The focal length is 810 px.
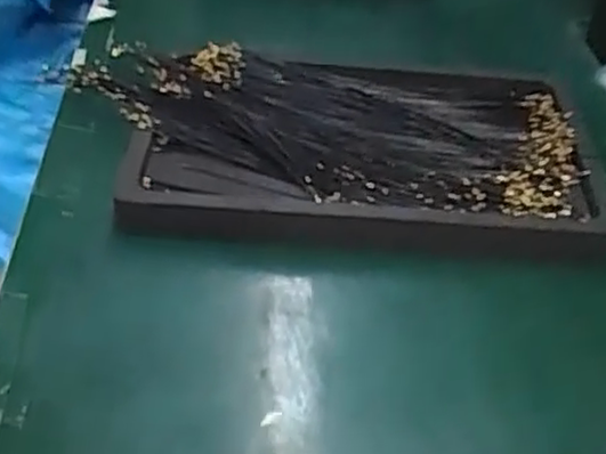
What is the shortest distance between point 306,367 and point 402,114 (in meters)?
0.180

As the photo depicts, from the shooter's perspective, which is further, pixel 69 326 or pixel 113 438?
pixel 69 326

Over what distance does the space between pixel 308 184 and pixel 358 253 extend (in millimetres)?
48

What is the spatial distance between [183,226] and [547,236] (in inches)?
6.88

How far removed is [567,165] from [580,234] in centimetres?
6.0

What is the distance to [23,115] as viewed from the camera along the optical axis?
2.787ft

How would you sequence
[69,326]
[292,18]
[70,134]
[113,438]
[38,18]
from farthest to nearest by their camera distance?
[38,18] → [292,18] → [70,134] → [69,326] → [113,438]

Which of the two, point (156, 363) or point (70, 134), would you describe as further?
point (70, 134)

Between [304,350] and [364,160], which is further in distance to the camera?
[364,160]

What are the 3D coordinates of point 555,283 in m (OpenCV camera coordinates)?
(0.122, 0.027, 0.387)

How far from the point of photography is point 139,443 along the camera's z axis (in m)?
0.310

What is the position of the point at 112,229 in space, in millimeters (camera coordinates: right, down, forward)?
(-91, 1, 392)

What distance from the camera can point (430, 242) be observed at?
1.258 feet

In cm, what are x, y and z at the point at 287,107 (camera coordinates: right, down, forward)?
(-0.9, -6.7, 45.3)

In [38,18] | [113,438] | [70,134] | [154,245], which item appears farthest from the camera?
[38,18]

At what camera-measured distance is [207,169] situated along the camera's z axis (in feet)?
1.376

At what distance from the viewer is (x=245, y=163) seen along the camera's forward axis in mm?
423

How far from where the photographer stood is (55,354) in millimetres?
334

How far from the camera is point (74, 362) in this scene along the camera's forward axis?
33.1 centimetres

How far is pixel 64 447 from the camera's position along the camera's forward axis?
0.304m

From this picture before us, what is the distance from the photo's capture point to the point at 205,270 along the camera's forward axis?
1.267 feet

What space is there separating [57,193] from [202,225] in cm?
8.2

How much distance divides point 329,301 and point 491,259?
81mm
